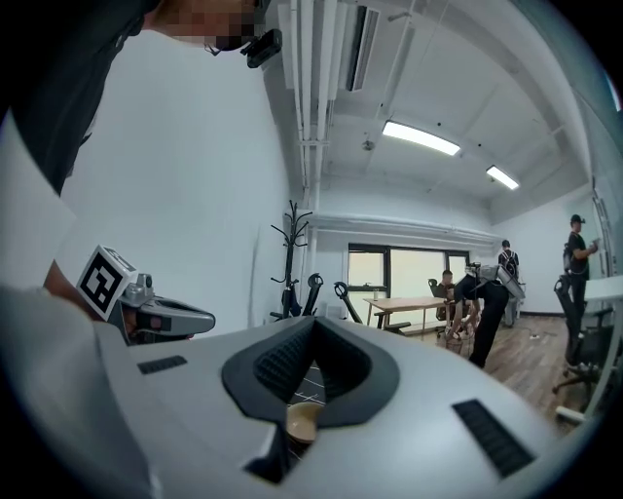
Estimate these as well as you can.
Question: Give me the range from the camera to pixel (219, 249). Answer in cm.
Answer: 76.6

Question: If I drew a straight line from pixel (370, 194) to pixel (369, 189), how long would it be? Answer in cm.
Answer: 11.7

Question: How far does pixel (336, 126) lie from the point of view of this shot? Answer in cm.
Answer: 193.9

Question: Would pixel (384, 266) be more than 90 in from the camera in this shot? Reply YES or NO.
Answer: YES

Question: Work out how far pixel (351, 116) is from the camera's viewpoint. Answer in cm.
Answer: 172.3

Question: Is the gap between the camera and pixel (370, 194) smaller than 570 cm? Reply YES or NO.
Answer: YES

